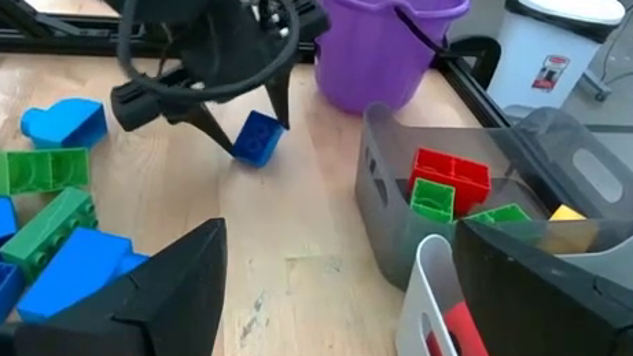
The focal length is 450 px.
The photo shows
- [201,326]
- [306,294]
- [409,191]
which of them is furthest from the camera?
[409,191]

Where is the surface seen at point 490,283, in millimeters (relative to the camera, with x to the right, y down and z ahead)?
(35, 21, 91)

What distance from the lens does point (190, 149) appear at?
41.1 cm

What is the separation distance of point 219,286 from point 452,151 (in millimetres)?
340

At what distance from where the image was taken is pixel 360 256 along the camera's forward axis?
0.34 m

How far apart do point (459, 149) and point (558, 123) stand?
0.297 ft

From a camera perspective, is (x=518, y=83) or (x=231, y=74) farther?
(x=518, y=83)

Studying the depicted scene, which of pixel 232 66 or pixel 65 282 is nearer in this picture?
pixel 65 282

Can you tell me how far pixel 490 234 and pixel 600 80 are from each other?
3152 millimetres

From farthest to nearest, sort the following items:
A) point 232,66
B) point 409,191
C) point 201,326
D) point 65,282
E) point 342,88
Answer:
point 342,88 > point 409,191 > point 232,66 > point 65,282 > point 201,326

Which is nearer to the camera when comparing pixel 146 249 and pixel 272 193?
pixel 146 249

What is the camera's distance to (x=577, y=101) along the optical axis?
8.344 feet

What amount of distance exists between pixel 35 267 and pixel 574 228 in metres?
0.34

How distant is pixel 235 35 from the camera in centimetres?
27.9

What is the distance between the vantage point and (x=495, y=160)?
1.396 feet

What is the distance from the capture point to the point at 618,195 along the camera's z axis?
1.133 feet

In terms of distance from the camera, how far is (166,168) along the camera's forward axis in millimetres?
387

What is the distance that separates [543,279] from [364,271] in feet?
0.86

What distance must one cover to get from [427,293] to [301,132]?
0.26m

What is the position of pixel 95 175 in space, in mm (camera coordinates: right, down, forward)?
(-185, -2, 366)

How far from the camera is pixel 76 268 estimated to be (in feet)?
0.85

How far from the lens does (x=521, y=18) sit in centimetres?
178.9

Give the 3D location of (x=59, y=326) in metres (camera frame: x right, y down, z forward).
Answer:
(-0.035, 0.020, 0.060)
